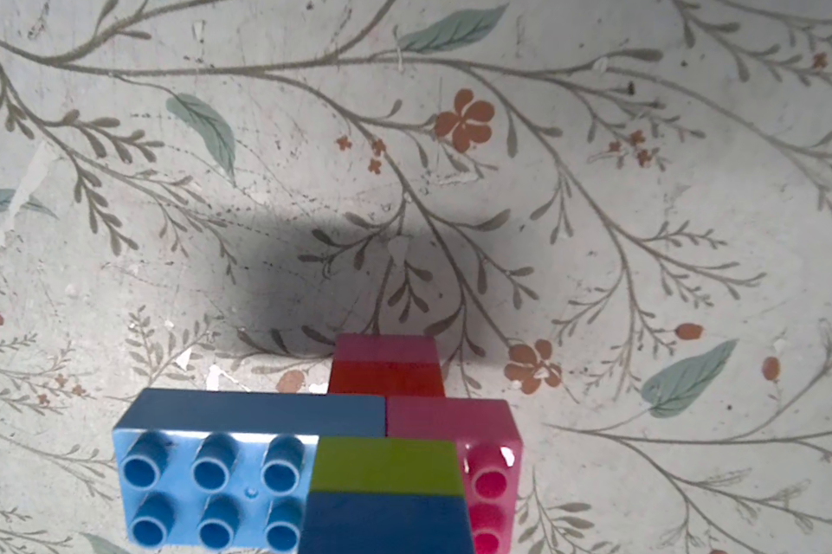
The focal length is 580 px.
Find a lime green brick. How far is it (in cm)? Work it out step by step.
Pixel: (356, 467)
Opposite edges: (313, 464), (460, 469)
Span in pixels = sqrt((460 - 313)^2 + (469 - 464)^2) = 147 px
Real span ≈ 3.1 cm
Distance from the camera = focal length * real span / span in pixels = 580 * 3.1 / 147 = 12.2 cm
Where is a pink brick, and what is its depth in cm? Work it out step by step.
Pixel: (356, 347)
Opposite edges: (336, 346), (437, 351)
Span in pixels = sqrt((437 - 336)^2 + (351 - 346)^2) = 101 px
Real span ≈ 3.1 cm
Distance from the camera = focal length * real span / span in pixels = 580 * 3.1 / 101 = 17.8 cm
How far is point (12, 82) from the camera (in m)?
0.164
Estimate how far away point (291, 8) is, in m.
0.156
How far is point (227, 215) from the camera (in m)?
0.176
